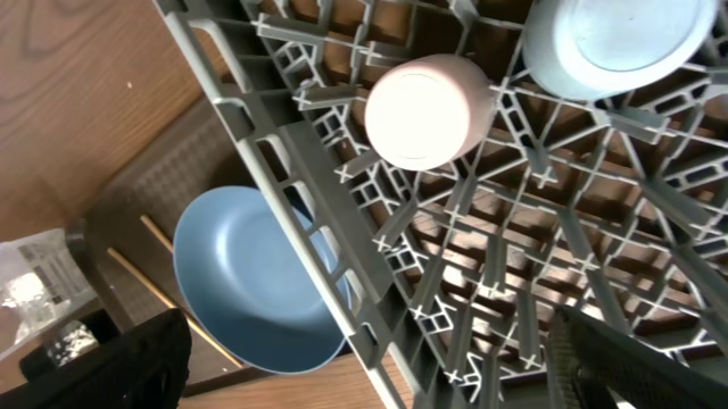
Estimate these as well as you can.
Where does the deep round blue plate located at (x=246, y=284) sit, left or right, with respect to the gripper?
left
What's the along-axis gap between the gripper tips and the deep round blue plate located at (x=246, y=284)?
272 millimetres
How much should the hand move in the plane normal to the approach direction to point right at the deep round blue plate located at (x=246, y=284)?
left by 133 millimetres, down by 189 millimetres
